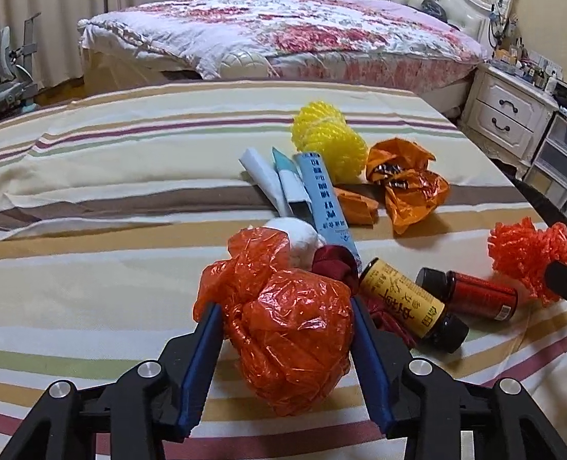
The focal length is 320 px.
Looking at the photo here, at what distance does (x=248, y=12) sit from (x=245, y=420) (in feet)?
4.12

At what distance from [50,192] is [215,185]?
15.6 centimetres

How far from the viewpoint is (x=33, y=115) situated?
0.34 meters

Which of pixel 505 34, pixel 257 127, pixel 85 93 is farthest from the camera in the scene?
pixel 85 93

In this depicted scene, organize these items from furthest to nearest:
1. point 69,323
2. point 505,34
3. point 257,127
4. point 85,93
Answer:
point 85,93, point 505,34, point 257,127, point 69,323

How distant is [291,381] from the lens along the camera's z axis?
9.0 centimetres

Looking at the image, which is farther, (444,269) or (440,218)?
(440,218)

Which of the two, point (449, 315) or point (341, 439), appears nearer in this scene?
point (341, 439)

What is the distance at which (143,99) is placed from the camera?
362mm

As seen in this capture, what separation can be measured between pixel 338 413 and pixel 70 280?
0.18m

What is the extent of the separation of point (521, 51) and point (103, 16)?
2537mm

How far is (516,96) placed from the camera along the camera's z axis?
129.3cm

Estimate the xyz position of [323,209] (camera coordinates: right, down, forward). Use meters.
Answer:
(0.026, -0.013, 0.205)

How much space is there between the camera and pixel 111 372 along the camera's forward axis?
13.5 cm

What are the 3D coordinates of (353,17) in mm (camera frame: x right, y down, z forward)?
(327, -998, 1214)

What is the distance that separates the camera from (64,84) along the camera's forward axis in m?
2.01

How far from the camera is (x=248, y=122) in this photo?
32.6 centimetres

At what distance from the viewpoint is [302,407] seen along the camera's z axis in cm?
10.0

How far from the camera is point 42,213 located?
207 millimetres

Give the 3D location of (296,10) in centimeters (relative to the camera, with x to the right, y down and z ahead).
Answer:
(5.9, -99.9, 118.4)

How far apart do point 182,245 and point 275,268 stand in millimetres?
102

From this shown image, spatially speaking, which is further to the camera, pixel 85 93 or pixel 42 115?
pixel 85 93

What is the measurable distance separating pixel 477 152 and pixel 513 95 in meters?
1.58
